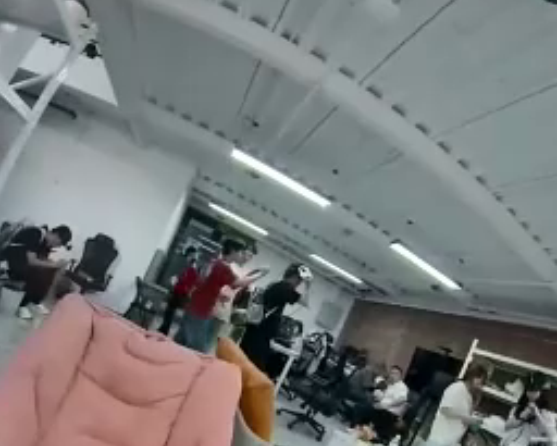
Q: Compare point (294, 135) with the pink armchair at (81, 418): which one is closer to the camera?
A: pink armchair at (81, 418)
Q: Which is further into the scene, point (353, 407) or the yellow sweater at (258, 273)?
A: Yellow sweater not visible
